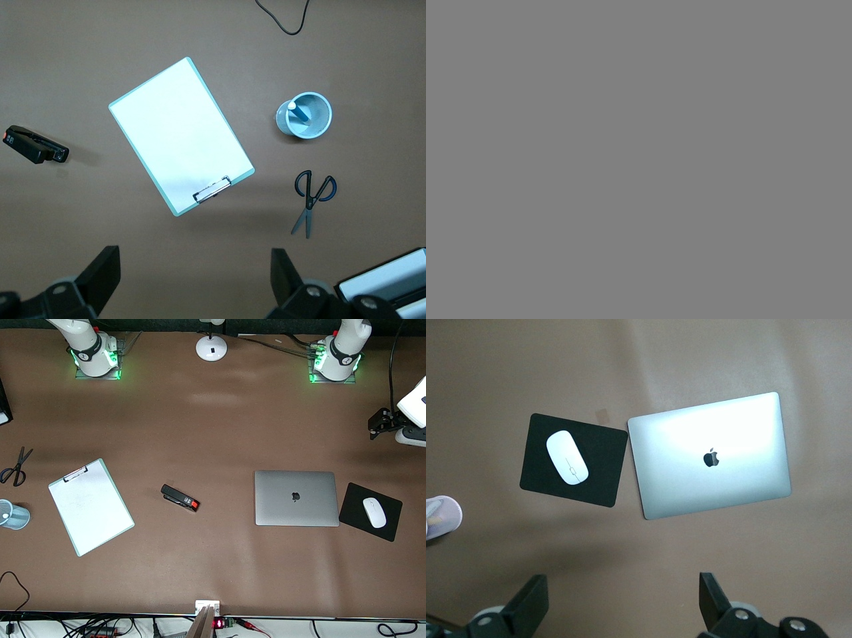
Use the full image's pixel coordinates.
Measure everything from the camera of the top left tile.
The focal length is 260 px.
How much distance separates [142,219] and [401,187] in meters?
0.621

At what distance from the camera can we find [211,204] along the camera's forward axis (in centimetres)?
61.6

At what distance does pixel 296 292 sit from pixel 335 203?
56.0cm

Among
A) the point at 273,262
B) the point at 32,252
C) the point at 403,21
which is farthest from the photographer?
the point at 32,252

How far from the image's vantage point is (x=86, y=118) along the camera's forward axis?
1.990ft

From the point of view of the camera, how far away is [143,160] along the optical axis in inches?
24.01

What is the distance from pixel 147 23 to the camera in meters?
0.583

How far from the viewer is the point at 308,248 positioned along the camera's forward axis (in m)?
0.618

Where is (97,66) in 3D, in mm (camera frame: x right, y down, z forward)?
(-273, -219, 595)

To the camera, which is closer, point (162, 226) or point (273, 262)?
point (273, 262)

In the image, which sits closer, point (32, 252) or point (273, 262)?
point (273, 262)

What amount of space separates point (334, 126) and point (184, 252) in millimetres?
467

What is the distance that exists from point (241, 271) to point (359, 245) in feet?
0.951

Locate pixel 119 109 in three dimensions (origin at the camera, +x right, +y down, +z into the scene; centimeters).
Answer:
(-22.3, -12.0, 60.1)

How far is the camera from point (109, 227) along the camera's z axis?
2.062ft

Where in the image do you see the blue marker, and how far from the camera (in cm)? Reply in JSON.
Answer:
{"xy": [300, 113], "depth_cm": 52.2}

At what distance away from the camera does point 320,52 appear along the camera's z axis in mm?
578

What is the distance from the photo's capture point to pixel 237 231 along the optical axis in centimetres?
62.0
